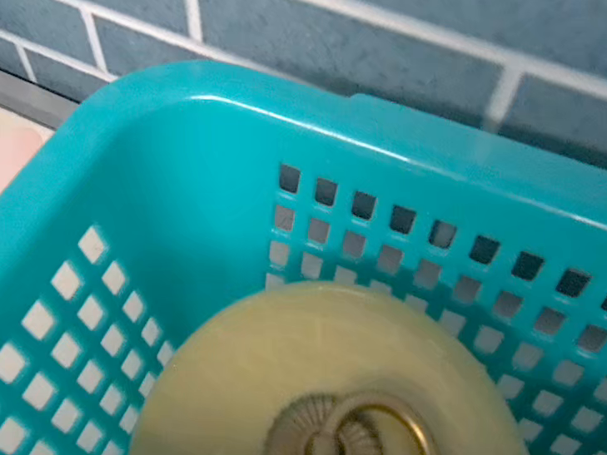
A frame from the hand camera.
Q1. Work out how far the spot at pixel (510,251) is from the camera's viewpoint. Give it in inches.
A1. 5.7 in

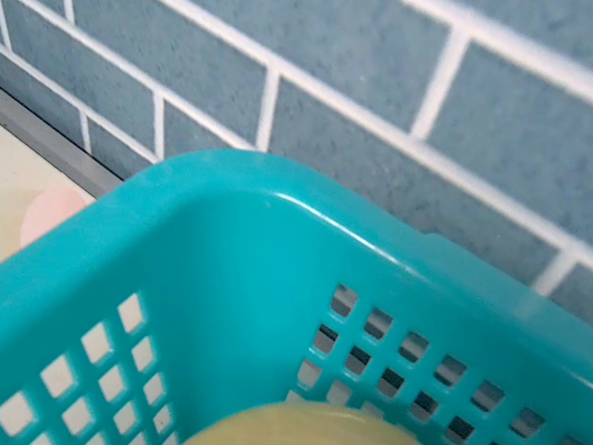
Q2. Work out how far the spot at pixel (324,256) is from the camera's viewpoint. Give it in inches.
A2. 5.1 in

